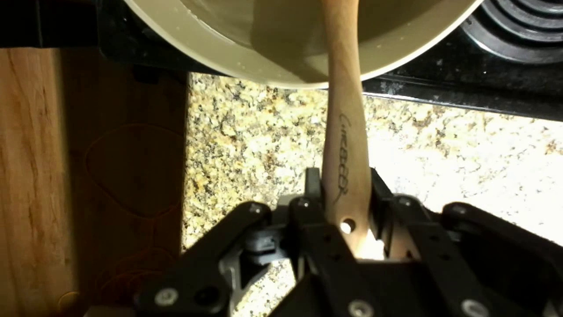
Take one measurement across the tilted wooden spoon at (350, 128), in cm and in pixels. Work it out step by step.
Actual size ≈ 1.9 cm
Edges: (326, 128), (365, 128)
Size in pixels = 365 - 326 = 39 px
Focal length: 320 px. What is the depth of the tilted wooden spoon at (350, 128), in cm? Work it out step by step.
Depth = focal length · actual size / size in pixels = 320 · 1.9 / 39 = 15.6 cm
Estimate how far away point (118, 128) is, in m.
1.217
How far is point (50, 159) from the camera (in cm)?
127.2
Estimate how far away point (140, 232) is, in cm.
138.1
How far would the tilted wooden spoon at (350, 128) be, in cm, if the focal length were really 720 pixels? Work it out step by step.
Depth = focal length · actual size / size in pixels = 720 · 1.9 / 39 = 35.1 cm
